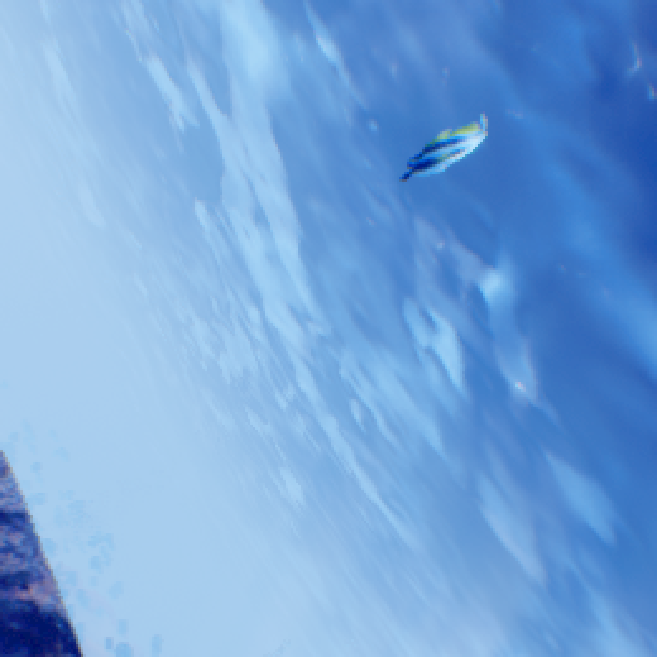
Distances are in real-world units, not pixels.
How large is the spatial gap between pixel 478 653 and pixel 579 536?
947cm

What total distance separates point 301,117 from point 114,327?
168ft

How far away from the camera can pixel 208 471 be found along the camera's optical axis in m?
56.9

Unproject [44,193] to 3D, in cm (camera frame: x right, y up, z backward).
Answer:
(-2139, 963, -6227)

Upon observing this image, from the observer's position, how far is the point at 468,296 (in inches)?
547

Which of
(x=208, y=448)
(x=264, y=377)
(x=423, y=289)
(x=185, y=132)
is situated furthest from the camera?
(x=208, y=448)

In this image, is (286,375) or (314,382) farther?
(286,375)

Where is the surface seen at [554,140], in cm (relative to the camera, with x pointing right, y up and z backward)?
(262, 208, -1057)

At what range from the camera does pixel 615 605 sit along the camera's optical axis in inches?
550

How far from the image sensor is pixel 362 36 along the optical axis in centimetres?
1339

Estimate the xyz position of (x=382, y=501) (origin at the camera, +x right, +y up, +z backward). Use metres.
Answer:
(1.56, -5.10, -23.19)

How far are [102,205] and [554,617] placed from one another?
32.3 m

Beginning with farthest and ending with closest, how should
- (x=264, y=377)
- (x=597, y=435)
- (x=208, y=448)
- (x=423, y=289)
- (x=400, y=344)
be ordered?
1. (x=208, y=448)
2. (x=264, y=377)
3. (x=400, y=344)
4. (x=423, y=289)
5. (x=597, y=435)

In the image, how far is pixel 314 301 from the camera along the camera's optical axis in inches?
810

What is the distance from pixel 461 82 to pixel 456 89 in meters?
0.17

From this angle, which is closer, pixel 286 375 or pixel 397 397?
pixel 397 397

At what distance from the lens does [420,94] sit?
12.7 m

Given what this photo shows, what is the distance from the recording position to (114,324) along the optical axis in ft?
210

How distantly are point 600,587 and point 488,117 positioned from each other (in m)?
8.17

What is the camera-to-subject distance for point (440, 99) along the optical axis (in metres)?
12.3

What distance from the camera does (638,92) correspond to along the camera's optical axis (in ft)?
30.2

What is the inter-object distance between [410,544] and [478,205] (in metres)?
12.9

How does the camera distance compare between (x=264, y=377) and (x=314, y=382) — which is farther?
(x=264, y=377)
